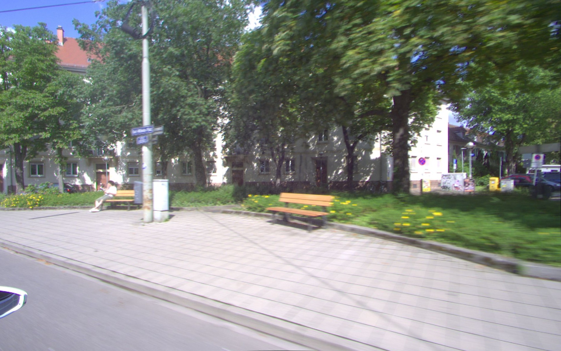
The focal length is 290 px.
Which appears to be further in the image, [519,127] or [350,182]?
[519,127]

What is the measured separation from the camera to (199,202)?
12.3m

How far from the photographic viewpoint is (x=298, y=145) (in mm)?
31081

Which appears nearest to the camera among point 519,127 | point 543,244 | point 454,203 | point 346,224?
point 543,244

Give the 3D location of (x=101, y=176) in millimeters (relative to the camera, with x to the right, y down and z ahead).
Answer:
(-20439, -434, 32650)

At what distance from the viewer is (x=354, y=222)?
7.14 meters

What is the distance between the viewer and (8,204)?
1443cm

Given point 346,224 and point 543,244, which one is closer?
point 543,244

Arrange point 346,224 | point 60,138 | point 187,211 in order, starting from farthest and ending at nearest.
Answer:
point 60,138 → point 187,211 → point 346,224

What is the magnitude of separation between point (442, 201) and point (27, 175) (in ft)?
125

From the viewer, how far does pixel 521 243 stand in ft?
13.6

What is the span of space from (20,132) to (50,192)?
384 centimetres

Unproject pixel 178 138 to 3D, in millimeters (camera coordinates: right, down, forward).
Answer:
(-6491, -2597, 18263)

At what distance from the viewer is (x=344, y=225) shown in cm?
712

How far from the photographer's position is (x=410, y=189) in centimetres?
1108

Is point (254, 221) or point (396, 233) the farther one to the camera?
point (254, 221)

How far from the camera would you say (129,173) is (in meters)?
33.3

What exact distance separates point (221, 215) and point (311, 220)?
4506 mm

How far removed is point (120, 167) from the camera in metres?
32.9

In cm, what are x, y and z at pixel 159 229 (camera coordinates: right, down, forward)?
(-345, 133, 817)

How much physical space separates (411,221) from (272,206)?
4.63m

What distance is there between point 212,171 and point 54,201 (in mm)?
19901

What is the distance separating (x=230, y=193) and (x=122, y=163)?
25.0 meters
